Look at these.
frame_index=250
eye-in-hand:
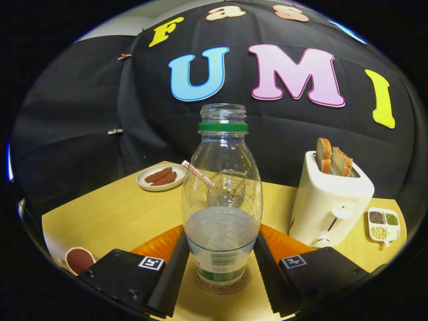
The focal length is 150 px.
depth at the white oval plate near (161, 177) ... 52.9 cm
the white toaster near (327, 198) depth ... 14.7 cm
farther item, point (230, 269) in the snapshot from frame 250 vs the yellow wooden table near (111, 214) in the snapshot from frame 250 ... the yellow wooden table near (111, 214) in the snapshot from frame 250
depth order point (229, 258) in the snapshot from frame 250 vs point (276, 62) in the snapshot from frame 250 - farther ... point (276, 62) in the snapshot from frame 250
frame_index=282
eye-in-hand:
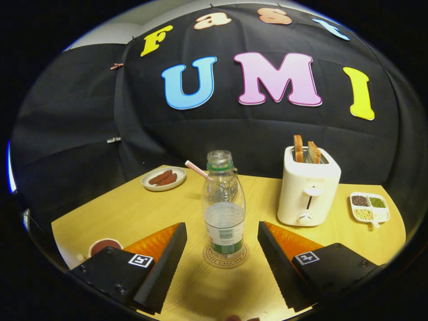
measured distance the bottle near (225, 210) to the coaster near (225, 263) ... 14.3 cm
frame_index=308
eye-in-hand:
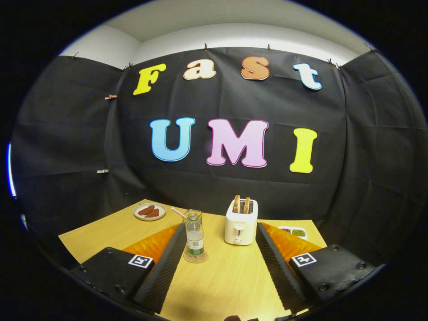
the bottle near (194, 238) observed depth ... 37.9 cm
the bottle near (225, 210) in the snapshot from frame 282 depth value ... 15.4 cm
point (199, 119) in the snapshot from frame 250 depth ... 62.9 cm
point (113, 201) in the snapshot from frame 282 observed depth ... 46.8 cm
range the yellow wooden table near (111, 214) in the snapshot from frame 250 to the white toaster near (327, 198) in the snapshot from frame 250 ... 52.0 cm
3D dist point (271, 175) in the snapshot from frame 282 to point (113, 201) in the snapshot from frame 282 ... 68.4 cm
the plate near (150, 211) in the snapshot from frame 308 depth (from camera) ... 75.1 cm
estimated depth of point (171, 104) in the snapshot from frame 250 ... 68.1 cm
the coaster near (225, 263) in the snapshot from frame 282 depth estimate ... 18.9 cm
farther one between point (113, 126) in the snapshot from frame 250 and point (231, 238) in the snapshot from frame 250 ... point (113, 126) in the snapshot from frame 250
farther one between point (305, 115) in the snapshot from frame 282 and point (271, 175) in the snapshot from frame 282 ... point (271, 175) in the snapshot from frame 282
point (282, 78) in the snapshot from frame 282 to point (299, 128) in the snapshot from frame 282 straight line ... 24.3 cm
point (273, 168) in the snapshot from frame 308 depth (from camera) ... 76.9 cm
